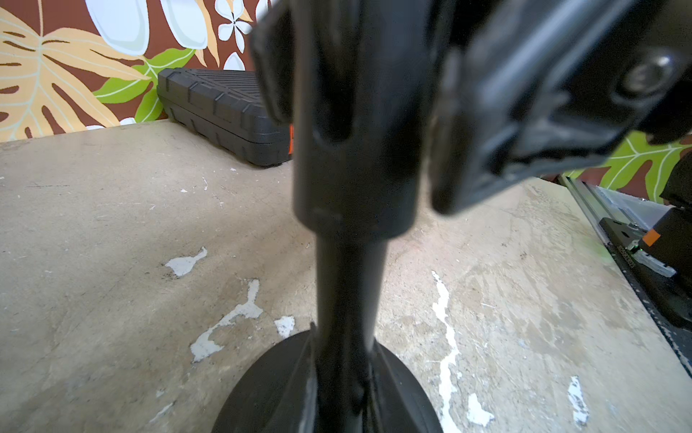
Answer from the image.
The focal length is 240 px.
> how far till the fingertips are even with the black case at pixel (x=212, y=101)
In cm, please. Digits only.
30.0
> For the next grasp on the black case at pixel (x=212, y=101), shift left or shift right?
left
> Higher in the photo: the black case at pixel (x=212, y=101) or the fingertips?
the black case at pixel (x=212, y=101)
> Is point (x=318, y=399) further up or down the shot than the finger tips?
down
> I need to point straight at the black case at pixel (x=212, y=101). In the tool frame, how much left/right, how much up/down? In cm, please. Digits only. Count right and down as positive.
-17.9, -6.6
